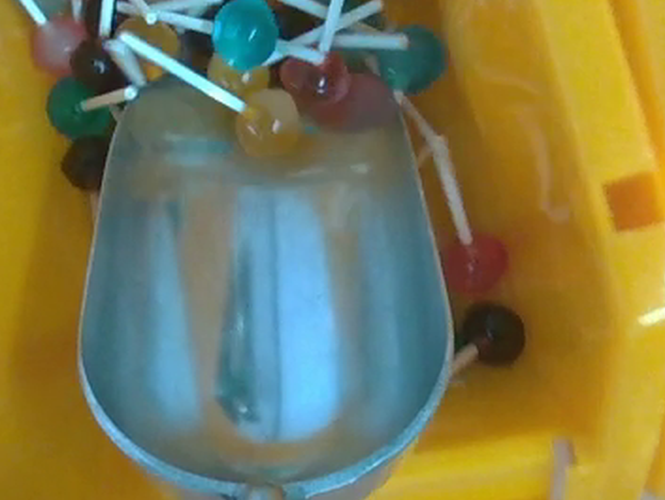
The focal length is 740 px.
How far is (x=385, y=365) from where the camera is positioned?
122mm

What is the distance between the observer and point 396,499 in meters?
0.131

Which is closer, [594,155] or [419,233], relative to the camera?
[594,155]

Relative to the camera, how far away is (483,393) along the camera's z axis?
149 mm

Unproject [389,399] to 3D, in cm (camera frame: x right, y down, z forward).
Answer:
(0.9, 2.4, 11.7)

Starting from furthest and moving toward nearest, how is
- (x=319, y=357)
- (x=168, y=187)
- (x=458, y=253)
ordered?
(x=458, y=253) > (x=168, y=187) > (x=319, y=357)

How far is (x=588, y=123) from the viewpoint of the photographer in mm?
100

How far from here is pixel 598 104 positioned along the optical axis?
3.95 inches

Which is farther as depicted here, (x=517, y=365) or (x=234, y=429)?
(x=517, y=365)

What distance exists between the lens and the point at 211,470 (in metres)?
0.107

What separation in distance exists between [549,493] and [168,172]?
0.308 feet

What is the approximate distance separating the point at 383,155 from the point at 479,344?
46 millimetres

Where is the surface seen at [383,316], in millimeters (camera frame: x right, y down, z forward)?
(9, 12, 129)

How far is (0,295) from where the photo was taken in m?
0.138

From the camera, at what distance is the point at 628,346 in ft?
0.337

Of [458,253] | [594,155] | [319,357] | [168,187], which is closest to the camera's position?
[594,155]

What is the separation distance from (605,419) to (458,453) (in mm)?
25

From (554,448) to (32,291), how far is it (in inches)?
4.14

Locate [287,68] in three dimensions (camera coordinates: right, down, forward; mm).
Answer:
(-10, -39, 161)

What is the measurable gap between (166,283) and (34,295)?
0.037 metres

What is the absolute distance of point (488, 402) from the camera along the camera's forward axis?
14.3 centimetres

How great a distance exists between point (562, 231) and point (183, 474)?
68 mm

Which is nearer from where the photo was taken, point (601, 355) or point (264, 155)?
point (601, 355)
